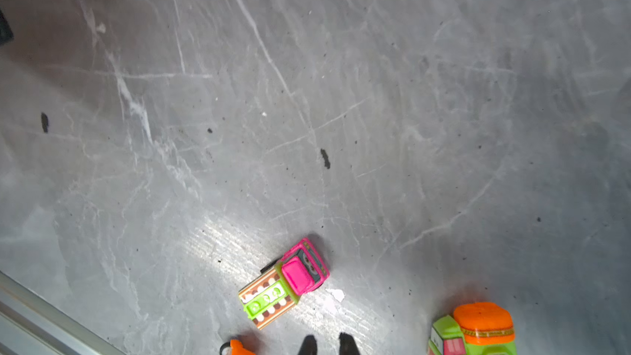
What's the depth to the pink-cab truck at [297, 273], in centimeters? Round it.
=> Maybe 15 centimeters.
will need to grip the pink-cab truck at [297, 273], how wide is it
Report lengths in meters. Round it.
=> About 0.03 meters.
